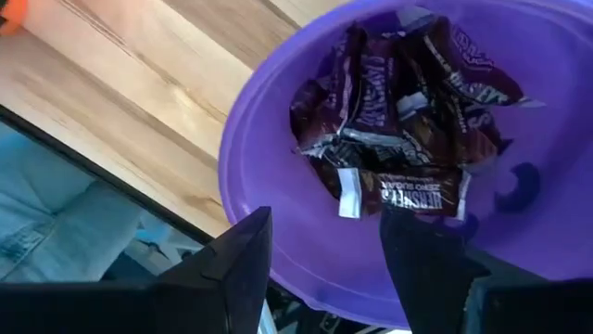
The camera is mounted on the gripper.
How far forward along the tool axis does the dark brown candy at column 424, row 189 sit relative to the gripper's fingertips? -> 2.6 inches
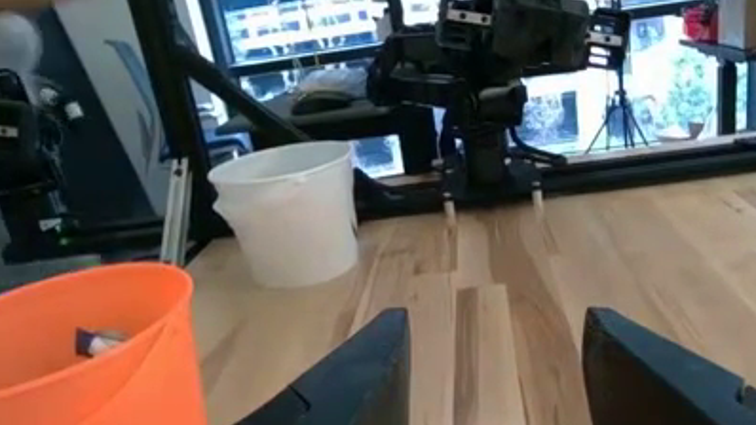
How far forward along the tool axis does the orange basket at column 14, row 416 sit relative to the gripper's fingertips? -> 4.8 inches
